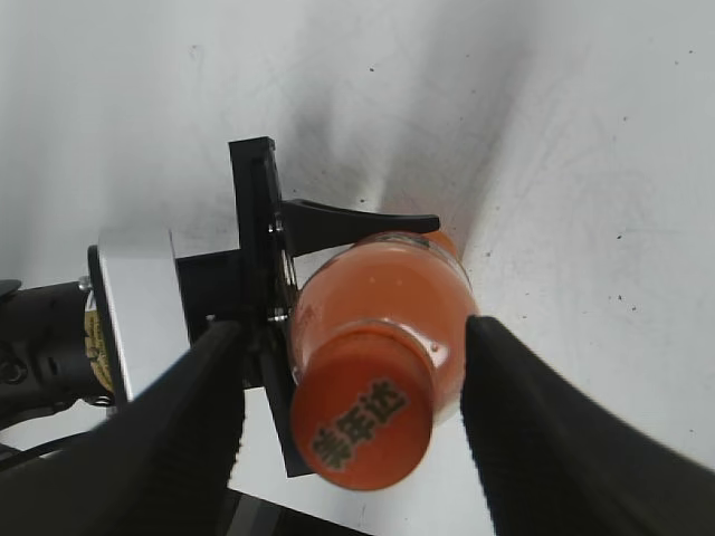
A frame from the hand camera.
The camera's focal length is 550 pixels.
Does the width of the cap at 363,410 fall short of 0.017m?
No
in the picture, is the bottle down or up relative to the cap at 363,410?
Up
